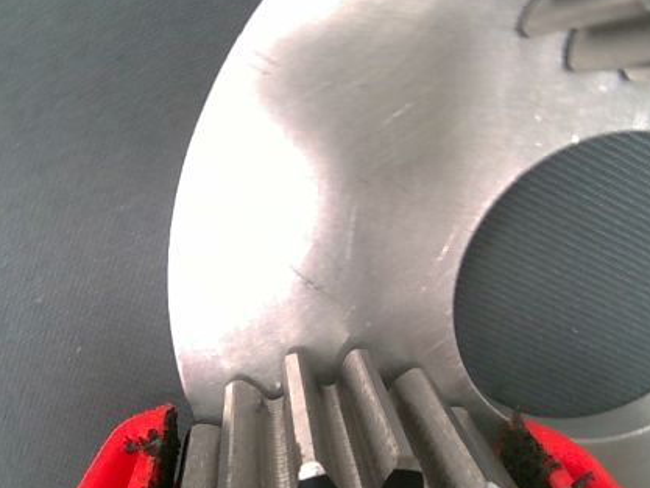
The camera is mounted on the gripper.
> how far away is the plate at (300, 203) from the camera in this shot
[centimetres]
9.1 centimetres
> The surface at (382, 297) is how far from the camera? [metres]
0.096 metres
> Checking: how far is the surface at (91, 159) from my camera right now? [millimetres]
96 millimetres
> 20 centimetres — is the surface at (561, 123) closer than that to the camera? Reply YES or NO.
YES
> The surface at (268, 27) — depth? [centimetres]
8.8 centimetres
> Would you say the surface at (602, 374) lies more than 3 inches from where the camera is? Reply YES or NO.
YES
